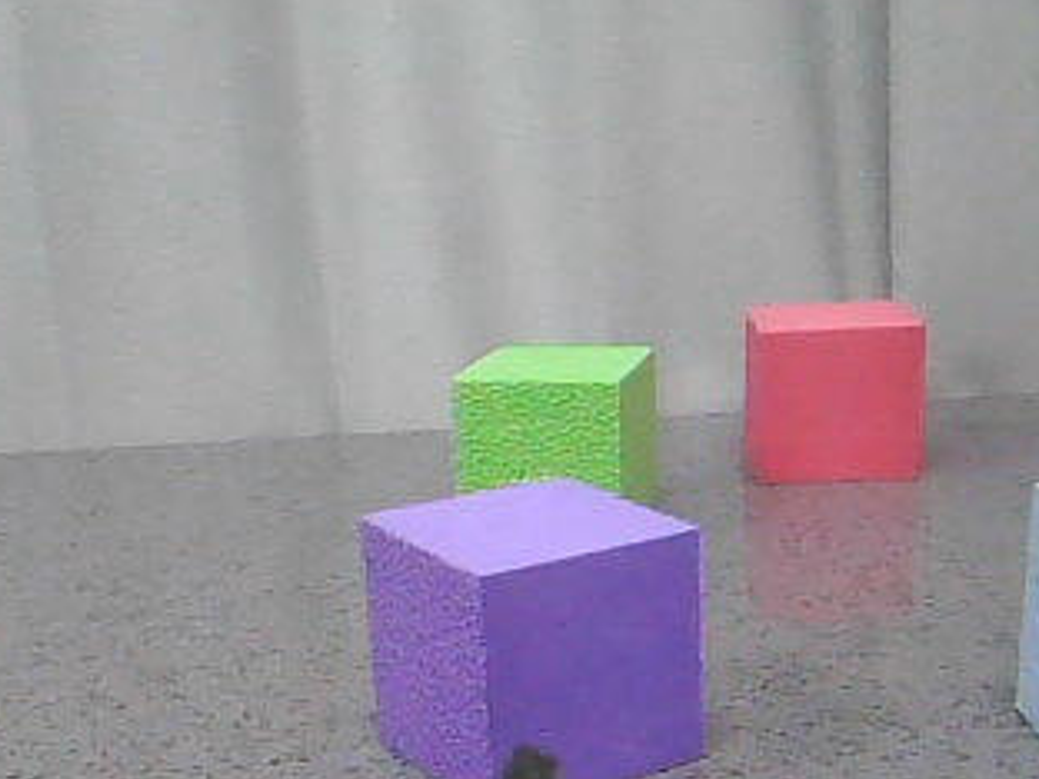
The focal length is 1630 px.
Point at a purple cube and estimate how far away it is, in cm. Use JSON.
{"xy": [534, 610], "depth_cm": 36.1}
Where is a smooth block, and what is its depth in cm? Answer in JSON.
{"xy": [830, 367], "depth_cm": 61.9}
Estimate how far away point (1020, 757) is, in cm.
39.2
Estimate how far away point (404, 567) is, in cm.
38.4
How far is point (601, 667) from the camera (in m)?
0.375
